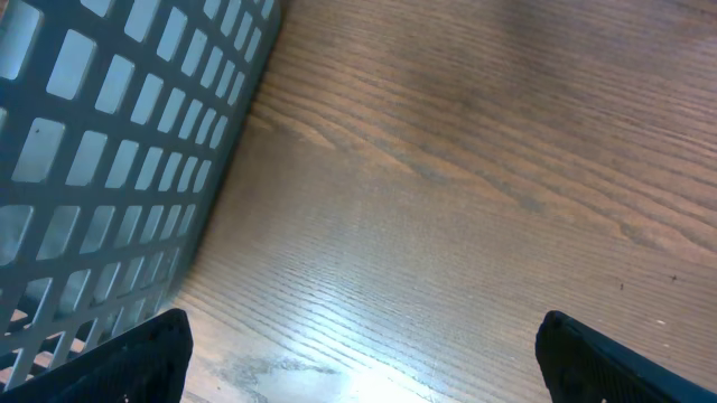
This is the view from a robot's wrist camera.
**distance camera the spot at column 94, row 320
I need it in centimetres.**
about 21.7 cm

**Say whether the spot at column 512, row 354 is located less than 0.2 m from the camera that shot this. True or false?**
false

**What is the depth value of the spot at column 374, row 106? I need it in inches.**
about 12.6 in

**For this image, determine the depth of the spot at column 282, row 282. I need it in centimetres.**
about 32.5 cm

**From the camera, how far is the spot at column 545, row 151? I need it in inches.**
about 11.8 in

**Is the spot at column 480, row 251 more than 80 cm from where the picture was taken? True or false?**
false

